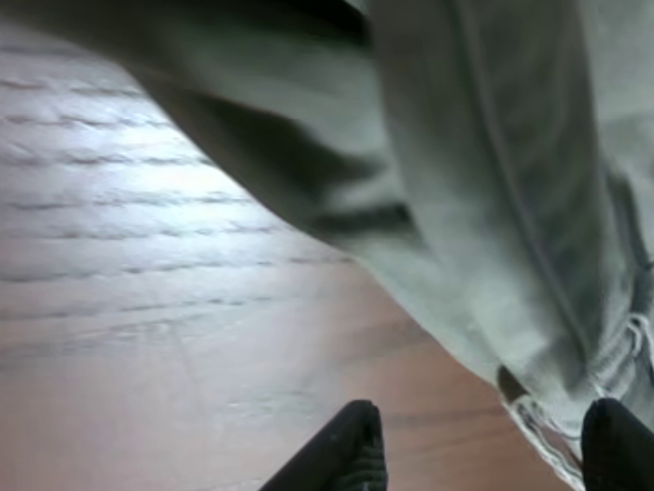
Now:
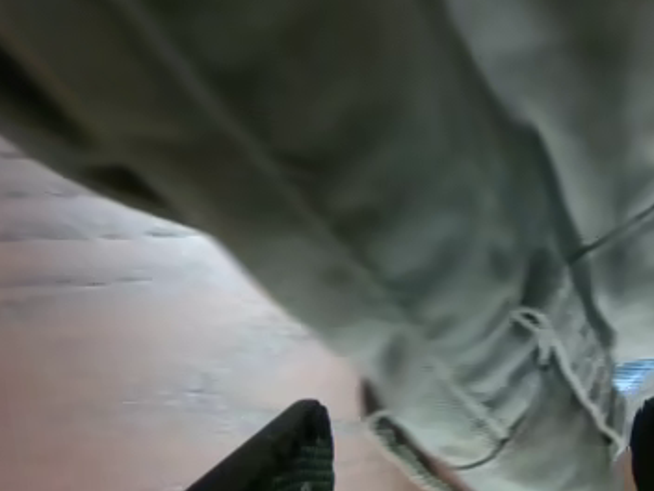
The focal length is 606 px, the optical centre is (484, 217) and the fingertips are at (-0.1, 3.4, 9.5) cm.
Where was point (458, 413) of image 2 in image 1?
[588, 394]
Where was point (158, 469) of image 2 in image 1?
[247, 465]
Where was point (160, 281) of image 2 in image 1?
[279, 299]
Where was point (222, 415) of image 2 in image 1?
[309, 414]
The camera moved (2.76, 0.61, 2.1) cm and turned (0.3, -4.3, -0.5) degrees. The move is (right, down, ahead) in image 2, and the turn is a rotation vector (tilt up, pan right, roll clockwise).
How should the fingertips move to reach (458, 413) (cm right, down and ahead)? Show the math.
Same point in image 1: (588, 394)
Lens distortion: small
Corrected for the turn = (588, 394) rotated by (-0.3, 4.3, 0.5) degrees = (634, 401)
Parallax in x = 634 - 458 = 176 px
Pixels from centre = 634 - 484 = 150 px
Depth = (focal length * move right - pixels from centre * move ahead) / parallax = (606 * 2.76 - 150 * 2.1) / 176 = (1672.56 - 315) / 176 = 1357.56 / 176 = 7.7 cm
Right of the camera = (x - centre x) * depth / focal length = (458 - 484) * 7.7 / 606 = -0.3 cm
Down from the camera = (y - centre y) * depth / focal length = (413 - 217) * 7.7 / 606 = 2.5 cm
Offset = (right, down, depth) - fingertips = (-0.3, 2.5, 7.7) - (-0.1, 3.4, 9.5) = (-0.2, -0.9, -1.8) cm
Would closing now pinch that exact spot? maybe
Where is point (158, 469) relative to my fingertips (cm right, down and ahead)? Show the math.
Same point in image 1: (247, 465)
Lens distortion: small
Corrected for the turn = (247, 465) rotated by (-0.3, 4.3, 0.5) degrees = (296, 460)
Parallax in x = 296 - 158 = 138 px
Pixels from centre = 296 - 484 = -188 px
Depth = (focal length * move right - pixels from centre * move ahead) / parallax = (606 * 2.76 - (-188) * 2.1) / 138 = (1672.56 - (-394.8)) / 138 = 2067.36 / 138 = 15.0 cm
Right of the camera = (x - centre x) * depth / focal length = (158 - 484) * 15.0 / 606 = -8.1 cm
Down from the camera = (y - centre y) * depth / focal length = (469 - 217) * 15.0 / 606 = 6.2 cm
Offset = (right, down, depth) - fingertips = (-8.1, 6.2, 15.0) - (-0.1, 3.4, 9.5) = (-8.0, 2.8, 5.5) cm
Would closing now pinch that exact spot? no
